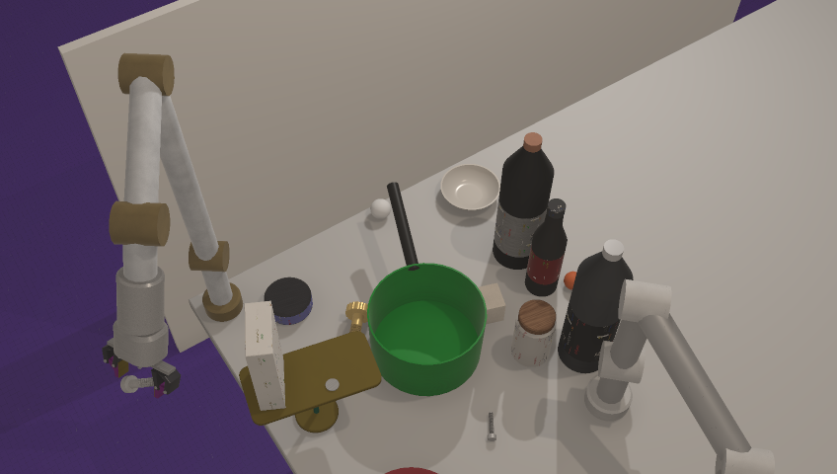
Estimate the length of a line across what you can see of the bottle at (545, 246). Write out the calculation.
Actual size ≈ 5.9 cm
Opposite edges: (531, 244), (565, 250)
Size in pixels = √((565 − 531)² + (250 − 244)²) = 35 px
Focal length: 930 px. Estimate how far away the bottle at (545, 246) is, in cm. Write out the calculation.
Distance = focal length × actual size ÷ size in pixels = 930 × 5.9 ÷ 35 = 156.8 cm
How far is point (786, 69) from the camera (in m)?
2.072
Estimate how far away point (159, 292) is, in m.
1.141
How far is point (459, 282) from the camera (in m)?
1.617
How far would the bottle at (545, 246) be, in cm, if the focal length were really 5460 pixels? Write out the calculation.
Distance = focal length × actual size ÷ size in pixels = 5460 × 5.9 ÷ 35 = 920.4 cm
